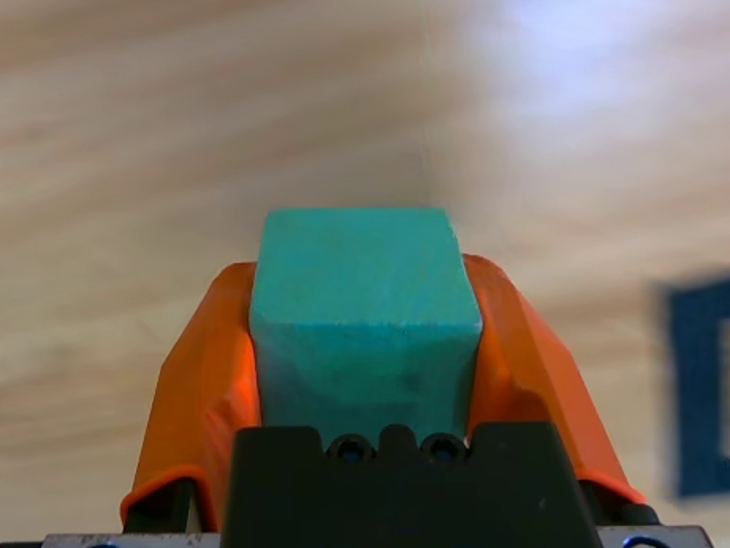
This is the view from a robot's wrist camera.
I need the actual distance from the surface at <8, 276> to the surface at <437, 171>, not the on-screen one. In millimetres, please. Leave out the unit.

137

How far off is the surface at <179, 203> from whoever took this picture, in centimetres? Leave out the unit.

17.2

